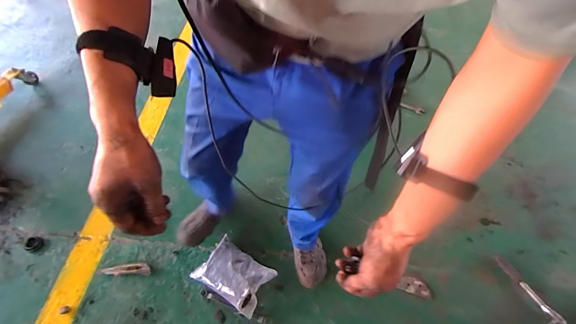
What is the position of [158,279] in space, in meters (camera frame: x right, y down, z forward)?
(-0.443, 0.402, 1.026)

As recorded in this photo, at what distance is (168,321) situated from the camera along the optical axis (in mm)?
956

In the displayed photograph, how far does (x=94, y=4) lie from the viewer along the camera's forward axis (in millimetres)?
315

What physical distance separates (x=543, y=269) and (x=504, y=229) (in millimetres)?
167

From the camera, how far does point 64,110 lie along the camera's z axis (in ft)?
4.257

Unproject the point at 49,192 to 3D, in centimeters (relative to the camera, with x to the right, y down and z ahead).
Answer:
(-91.6, 11.6, 115.6)

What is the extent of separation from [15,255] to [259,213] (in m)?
0.838

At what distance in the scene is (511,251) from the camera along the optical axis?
1.095m

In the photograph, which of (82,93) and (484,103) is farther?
(82,93)

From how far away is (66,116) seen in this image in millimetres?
1288

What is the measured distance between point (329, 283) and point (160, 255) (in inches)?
24.05

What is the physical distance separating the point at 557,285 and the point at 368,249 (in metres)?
1.071

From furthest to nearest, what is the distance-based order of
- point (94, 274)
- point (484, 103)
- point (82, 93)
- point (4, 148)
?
point (82, 93)
point (4, 148)
point (94, 274)
point (484, 103)

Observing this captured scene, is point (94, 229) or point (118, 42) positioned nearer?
point (118, 42)

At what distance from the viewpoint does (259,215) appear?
3.778 ft

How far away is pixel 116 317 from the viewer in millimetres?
950

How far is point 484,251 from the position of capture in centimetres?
110.9

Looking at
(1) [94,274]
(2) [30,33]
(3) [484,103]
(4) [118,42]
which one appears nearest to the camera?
(3) [484,103]

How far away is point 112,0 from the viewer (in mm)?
325

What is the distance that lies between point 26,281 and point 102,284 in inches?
9.51

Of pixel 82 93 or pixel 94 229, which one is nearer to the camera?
pixel 94 229

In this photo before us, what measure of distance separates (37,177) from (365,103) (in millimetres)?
1268

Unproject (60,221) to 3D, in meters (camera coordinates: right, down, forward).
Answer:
(-0.855, 0.225, 1.131)
